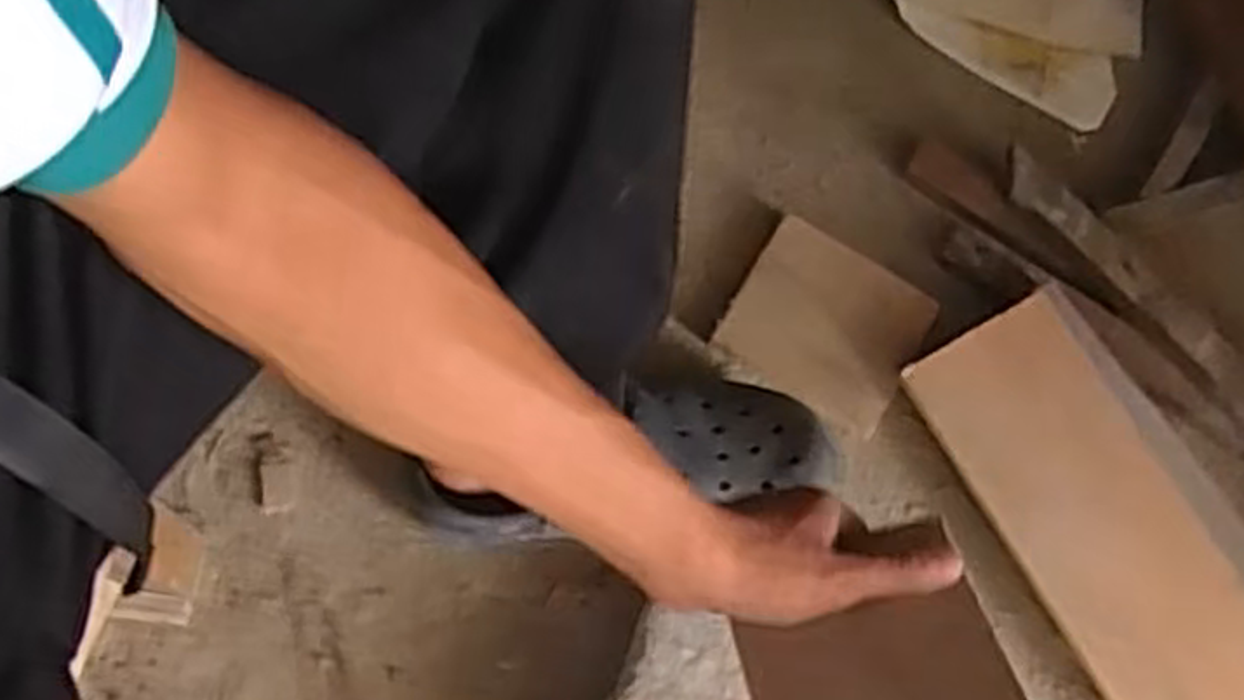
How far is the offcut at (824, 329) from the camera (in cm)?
80.9
